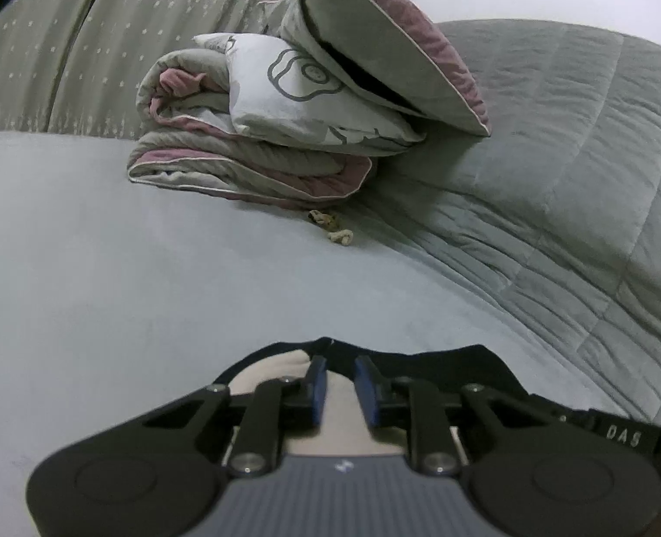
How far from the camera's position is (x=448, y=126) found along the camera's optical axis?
0.563m

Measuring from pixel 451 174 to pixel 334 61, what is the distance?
28.0 centimetres

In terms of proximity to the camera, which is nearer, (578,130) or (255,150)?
(578,130)

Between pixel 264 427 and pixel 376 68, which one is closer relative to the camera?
pixel 264 427

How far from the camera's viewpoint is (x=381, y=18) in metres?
0.343

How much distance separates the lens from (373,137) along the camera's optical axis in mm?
544

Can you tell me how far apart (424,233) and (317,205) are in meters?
0.211

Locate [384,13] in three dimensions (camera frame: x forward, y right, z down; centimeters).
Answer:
(33.3, 6.7, -34.8)

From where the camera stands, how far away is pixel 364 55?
0.428 metres

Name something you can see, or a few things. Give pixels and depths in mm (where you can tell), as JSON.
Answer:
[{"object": "quilted grey blanket", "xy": [554, 187], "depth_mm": 367}, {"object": "cream garment", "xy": [267, 368]}, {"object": "pale grey bed sheet", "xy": [120, 274], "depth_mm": 216}, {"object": "black band", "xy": [445, 361]}]

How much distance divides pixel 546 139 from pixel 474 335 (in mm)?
357

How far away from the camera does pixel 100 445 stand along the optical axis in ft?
0.174

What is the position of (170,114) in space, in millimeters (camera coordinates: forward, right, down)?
(500, -298, -291)

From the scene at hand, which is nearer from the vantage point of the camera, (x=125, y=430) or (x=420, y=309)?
(x=125, y=430)

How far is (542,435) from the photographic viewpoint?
5.6cm

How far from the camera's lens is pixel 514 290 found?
395 mm

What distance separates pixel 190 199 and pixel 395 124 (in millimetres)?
385

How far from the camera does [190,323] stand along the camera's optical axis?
0.649 ft
